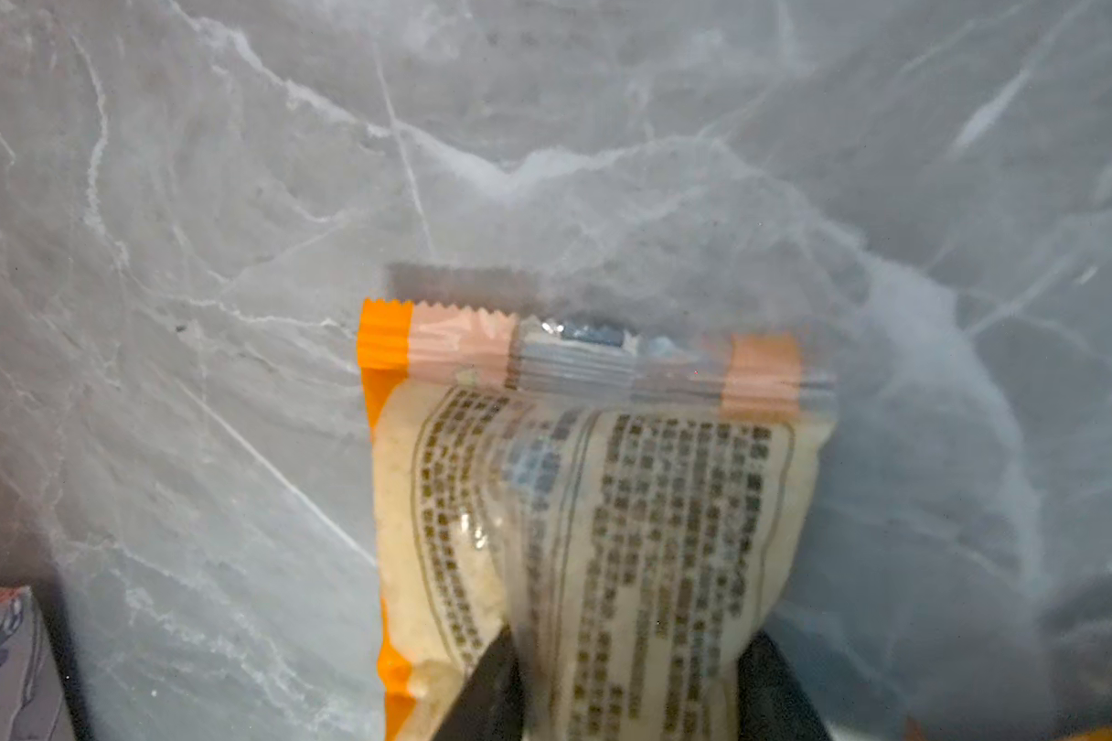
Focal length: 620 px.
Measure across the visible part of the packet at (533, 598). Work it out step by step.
Physical size ~ 5.9 cm
Edges: (380, 584), (763, 619)
Apparent size = sqrt((763 - 380)**2 + (619 - 584)**2) = 385 px
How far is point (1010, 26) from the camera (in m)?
0.076
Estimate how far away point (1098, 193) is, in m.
0.075
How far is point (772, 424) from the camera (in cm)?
8.6
